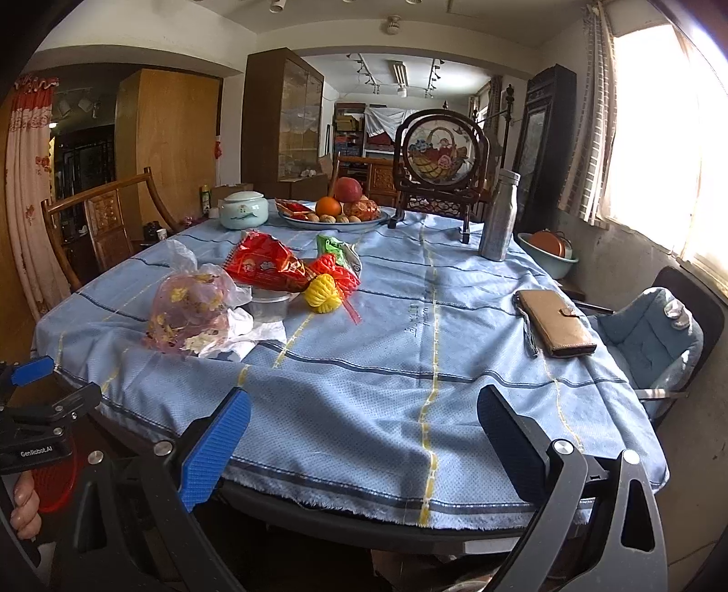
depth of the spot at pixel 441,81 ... 311 centimetres.
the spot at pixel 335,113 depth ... 450 centimetres.
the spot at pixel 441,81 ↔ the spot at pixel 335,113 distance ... 227 centimetres.
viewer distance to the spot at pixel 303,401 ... 20 centimetres.
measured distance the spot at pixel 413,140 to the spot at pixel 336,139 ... 512 centimetres.
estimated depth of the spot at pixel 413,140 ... 66 centimetres.
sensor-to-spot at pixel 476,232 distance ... 80 centimetres.
